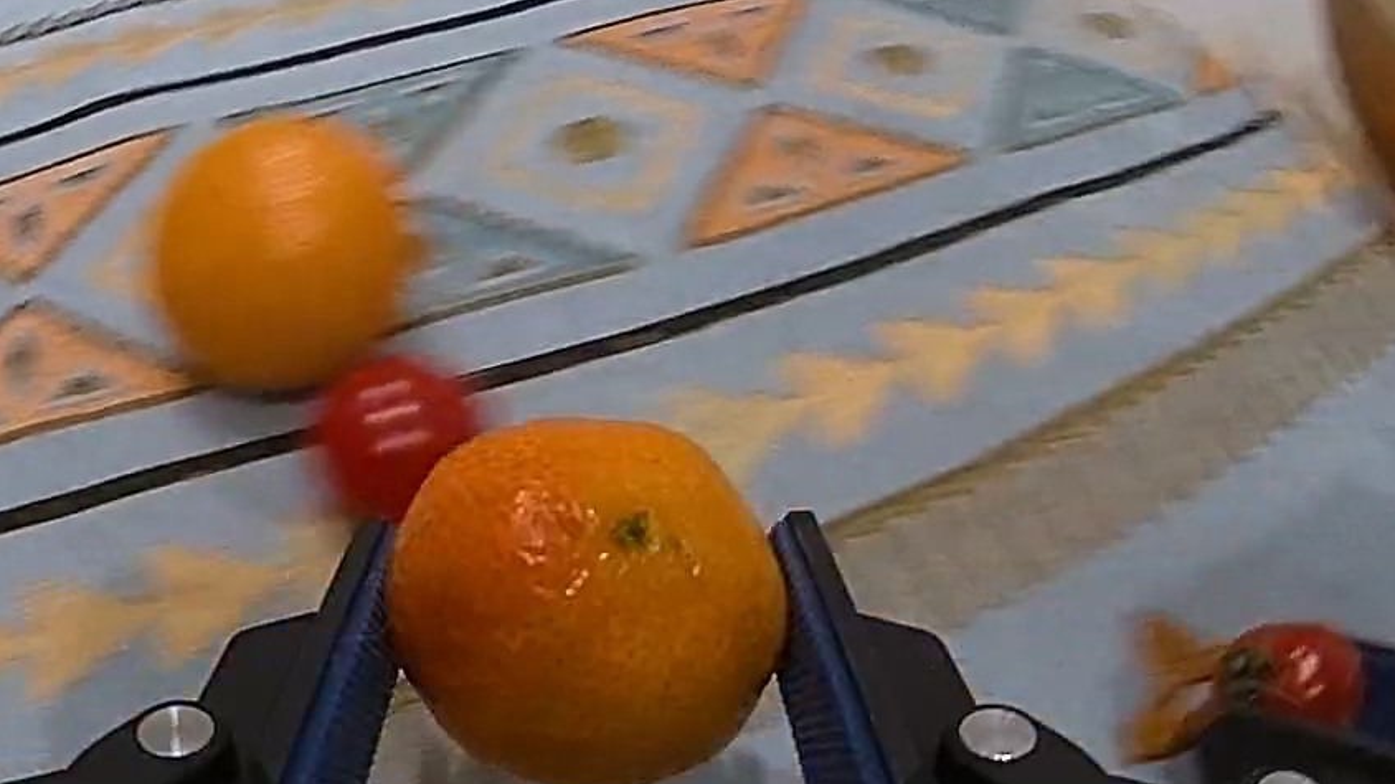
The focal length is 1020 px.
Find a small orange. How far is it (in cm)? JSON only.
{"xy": [583, 585], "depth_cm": 9.5}
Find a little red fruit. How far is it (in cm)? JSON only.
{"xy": [392, 420], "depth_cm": 17.1}
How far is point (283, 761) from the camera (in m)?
0.076
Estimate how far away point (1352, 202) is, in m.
0.258
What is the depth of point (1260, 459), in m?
0.194
